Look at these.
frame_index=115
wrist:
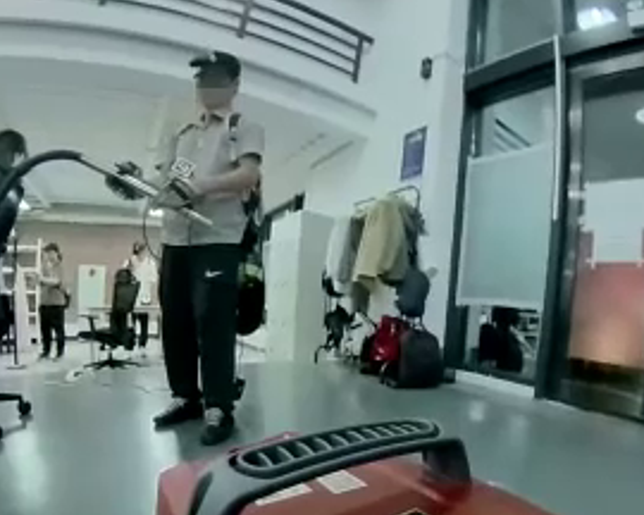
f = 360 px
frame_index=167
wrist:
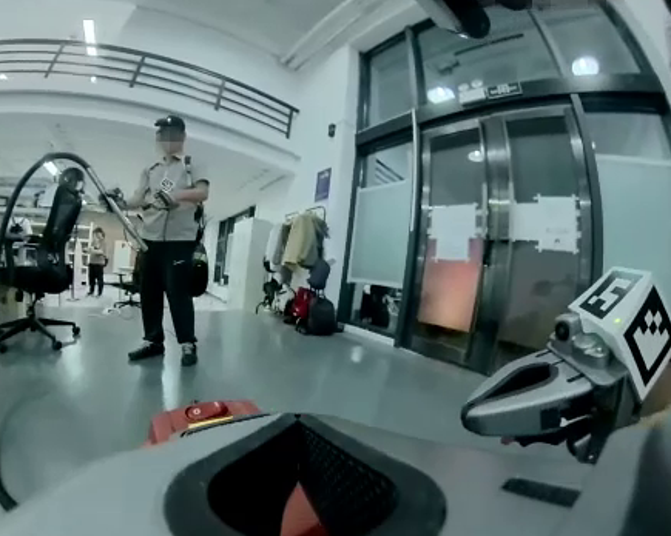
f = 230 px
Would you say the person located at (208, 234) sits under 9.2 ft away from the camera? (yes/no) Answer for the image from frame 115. yes
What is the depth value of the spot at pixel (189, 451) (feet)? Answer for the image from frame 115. 3.9
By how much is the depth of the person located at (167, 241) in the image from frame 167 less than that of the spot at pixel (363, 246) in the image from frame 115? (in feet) 5.5
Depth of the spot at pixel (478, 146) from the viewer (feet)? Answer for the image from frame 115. 10.3
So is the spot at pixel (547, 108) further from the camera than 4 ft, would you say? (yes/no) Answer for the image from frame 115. yes
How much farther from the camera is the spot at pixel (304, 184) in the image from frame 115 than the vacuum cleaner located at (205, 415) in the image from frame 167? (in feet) 17.5
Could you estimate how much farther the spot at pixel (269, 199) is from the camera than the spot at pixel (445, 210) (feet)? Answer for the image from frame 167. 6.9
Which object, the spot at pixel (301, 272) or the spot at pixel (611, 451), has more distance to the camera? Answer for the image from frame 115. spot at pixel (301, 272)
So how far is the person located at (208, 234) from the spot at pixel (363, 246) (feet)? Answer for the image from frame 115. 4.9
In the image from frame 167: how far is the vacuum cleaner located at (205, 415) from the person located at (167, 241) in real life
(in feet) 4.3
